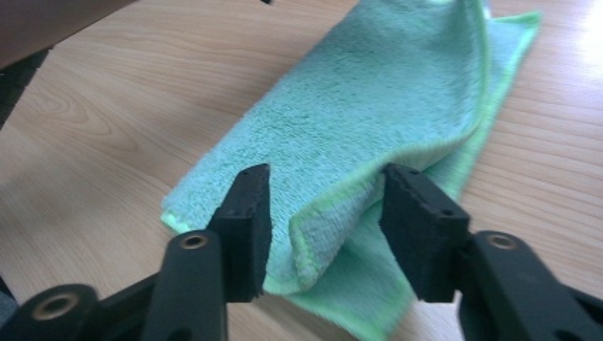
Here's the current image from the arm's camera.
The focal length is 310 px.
Please report the distance between the lens and the point at (135, 277). In cm, please. Leave out the unit.
=> 14.8
Between the point at (16, 202) and the point at (427, 199), which is at greater depth?
=> point at (16, 202)
I'd like the distance from the camera to the point at (161, 232). In cm, please. Leave out the unit.
=> 16.5
whats closer to the camera the point at (440, 198) or the point at (148, 259)
=> point at (440, 198)
Measure the point at (161, 232) to the point at (427, 199), straight line. In cm, please. Leave out the unit.
=> 14.0
how far away is the point at (148, 259) from the point at (546, 29)
In cm, please. Leave out the unit.
=> 28.8
